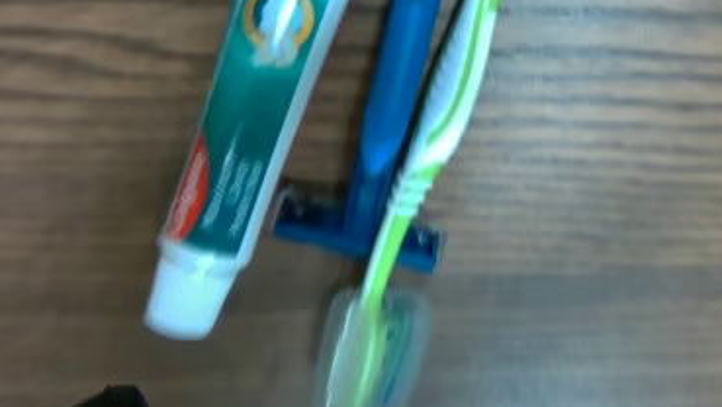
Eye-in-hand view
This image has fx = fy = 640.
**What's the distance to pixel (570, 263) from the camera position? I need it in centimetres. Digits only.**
16.2

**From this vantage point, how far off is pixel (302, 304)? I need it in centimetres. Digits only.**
17.2

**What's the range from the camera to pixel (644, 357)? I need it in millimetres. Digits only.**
166

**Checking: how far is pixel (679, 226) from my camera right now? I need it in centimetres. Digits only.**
15.7

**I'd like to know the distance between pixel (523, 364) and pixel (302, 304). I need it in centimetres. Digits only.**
6.2

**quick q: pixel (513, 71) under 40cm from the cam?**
Yes

